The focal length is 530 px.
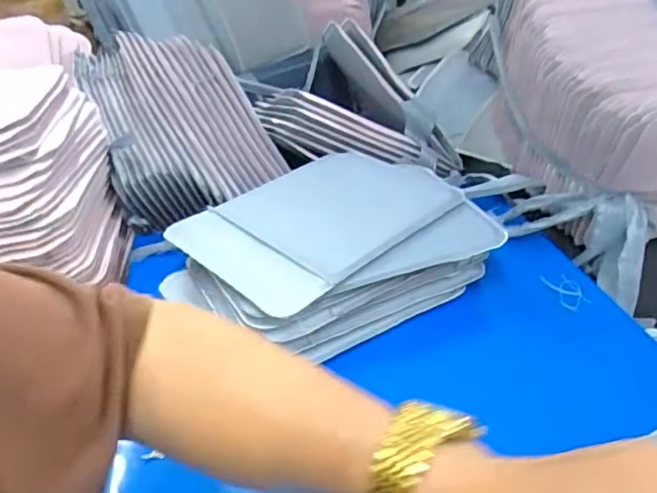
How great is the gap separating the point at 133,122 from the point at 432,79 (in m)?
0.57

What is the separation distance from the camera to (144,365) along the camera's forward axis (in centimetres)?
29.4

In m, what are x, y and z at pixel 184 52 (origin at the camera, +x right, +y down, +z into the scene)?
(-0.201, -0.270, 0.752)

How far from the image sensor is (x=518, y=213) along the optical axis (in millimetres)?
729

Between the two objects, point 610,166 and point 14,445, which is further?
point 610,166

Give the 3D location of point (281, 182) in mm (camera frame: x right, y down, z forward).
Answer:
(-64, -89, 740)

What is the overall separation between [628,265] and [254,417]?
54.8 centimetres

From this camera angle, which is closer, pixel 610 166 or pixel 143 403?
pixel 143 403

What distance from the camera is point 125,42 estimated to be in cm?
81.2

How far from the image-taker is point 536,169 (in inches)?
29.30

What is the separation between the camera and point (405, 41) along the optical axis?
1.20 metres

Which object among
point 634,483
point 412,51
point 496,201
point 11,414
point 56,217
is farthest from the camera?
point 412,51

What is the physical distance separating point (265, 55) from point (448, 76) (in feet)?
1.21

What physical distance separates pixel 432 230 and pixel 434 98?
1.684 ft

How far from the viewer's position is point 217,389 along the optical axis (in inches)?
10.95

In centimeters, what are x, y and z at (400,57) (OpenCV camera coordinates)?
(15.8, -41.3, 116.9)

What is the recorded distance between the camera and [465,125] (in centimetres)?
98.3

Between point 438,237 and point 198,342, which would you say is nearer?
point 198,342

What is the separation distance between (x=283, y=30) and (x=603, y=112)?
625 millimetres

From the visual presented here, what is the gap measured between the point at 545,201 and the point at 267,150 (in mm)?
406

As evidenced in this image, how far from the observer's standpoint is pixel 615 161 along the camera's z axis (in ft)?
2.02

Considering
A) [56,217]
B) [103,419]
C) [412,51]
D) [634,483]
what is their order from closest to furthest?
1. [634,483]
2. [103,419]
3. [56,217]
4. [412,51]

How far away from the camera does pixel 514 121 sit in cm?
80.2
